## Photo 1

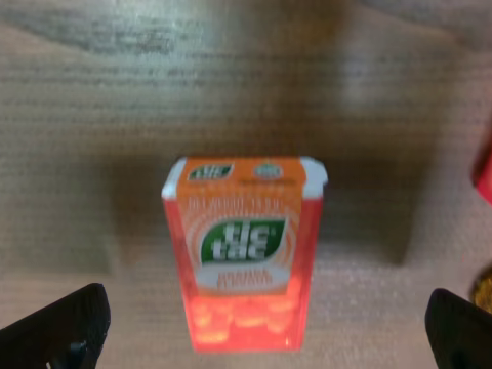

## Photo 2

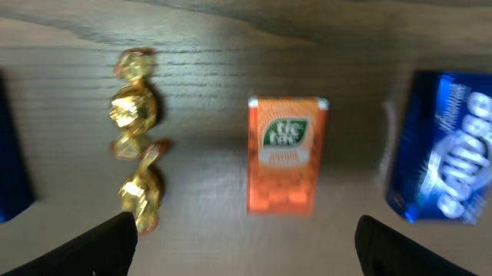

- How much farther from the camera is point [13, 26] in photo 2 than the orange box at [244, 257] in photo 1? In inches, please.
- 1.4 inches.
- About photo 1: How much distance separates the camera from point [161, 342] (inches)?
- Approx. 5.1 inches.
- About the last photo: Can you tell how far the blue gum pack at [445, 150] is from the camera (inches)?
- Approx. 4.5 inches.
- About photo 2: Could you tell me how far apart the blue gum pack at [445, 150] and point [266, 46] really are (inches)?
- Approx. 3.8 inches.
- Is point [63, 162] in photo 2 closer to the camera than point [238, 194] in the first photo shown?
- No.
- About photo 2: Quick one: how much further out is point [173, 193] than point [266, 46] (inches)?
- Approx. 0.9 inches.
